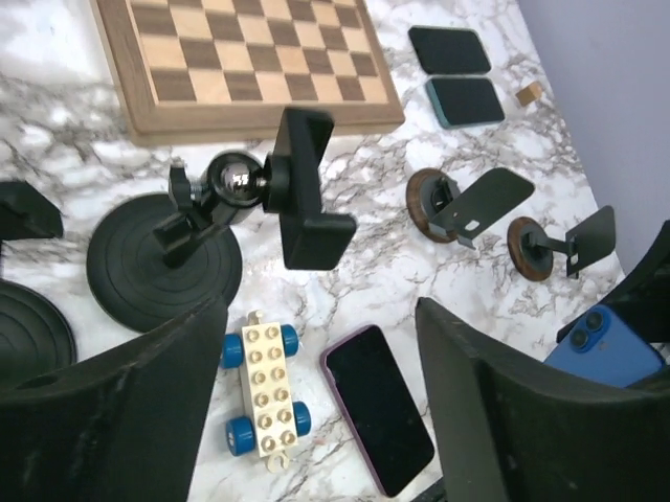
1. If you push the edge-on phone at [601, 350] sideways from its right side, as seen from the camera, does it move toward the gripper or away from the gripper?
toward the gripper
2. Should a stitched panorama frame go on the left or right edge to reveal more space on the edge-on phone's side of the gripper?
right
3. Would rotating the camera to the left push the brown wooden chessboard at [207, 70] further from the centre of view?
no
